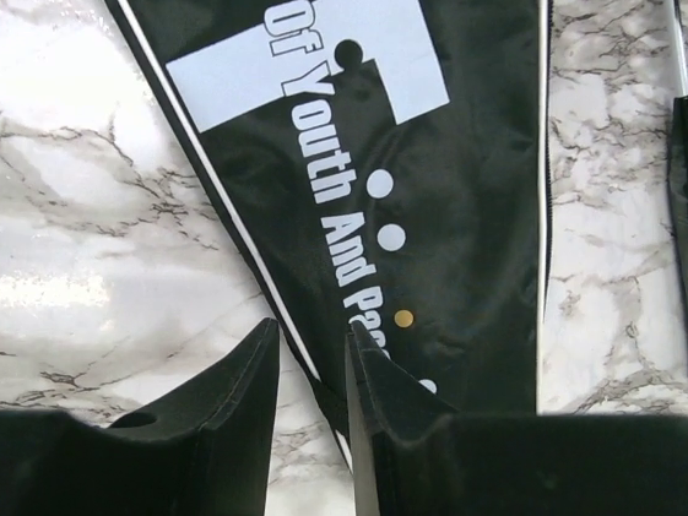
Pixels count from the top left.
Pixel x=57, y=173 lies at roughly 19.5 cm from the camera.
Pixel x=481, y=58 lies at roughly 19.9 cm from the camera.
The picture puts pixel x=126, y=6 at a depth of 18.5 cm.
